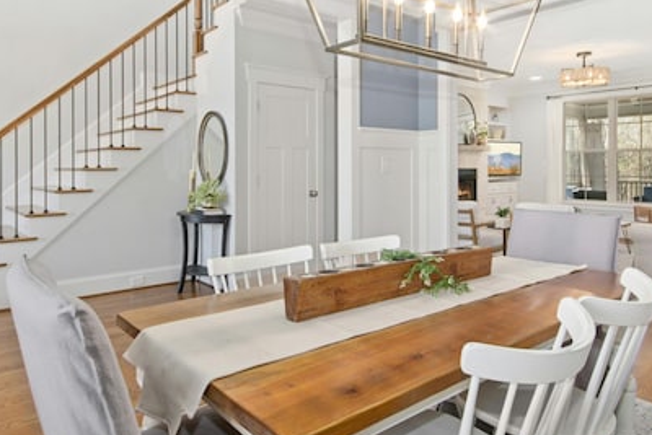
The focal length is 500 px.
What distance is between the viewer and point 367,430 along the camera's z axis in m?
1.09

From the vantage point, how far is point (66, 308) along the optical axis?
82 centimetres

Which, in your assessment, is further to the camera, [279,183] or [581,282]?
[279,183]

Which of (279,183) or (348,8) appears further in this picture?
(279,183)

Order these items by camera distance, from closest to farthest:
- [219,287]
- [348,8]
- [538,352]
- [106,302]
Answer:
[538,352] → [219,287] → [348,8] → [106,302]

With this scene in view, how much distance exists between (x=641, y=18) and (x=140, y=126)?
5.41m

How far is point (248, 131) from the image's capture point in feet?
14.7

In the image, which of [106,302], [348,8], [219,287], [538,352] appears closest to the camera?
[538,352]

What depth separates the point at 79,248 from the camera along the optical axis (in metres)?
4.59

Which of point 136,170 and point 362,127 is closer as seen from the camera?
point 362,127

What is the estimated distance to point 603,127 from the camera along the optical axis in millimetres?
8880

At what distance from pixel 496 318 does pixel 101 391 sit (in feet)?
4.03

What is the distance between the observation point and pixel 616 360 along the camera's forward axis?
142cm

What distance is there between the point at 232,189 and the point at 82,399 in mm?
3753

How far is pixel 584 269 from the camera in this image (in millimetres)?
2444

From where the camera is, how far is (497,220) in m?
7.26

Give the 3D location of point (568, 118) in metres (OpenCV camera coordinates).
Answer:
(4.37, -1.83, 9.15)

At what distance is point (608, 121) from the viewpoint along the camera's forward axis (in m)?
8.78

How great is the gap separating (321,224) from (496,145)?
18.1 ft

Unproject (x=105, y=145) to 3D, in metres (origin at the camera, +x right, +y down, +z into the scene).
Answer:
(-2.38, -0.78, 5.24)

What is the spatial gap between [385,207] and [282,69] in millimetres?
1666

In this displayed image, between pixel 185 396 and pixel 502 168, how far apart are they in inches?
357

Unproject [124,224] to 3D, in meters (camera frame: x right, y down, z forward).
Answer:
(-1.99, 0.06, 4.85)
